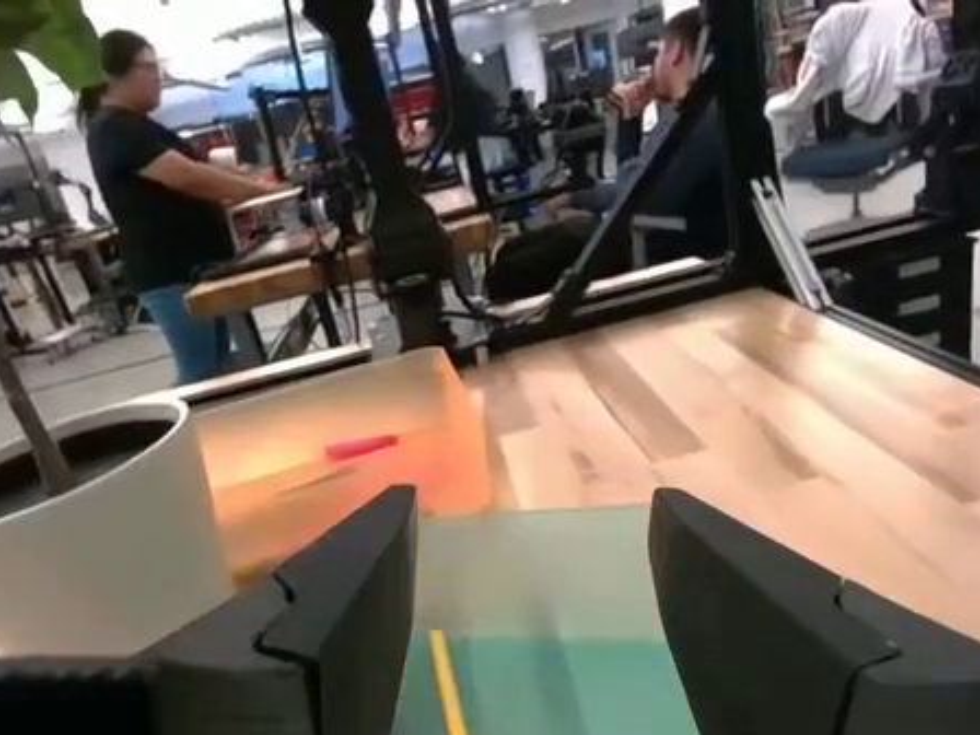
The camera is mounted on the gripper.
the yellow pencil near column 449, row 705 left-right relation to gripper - left
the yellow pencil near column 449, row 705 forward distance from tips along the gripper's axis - 156 mm
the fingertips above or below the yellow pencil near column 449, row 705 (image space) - above
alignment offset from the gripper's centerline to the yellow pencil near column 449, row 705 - 25 mm to the left / 183 mm down
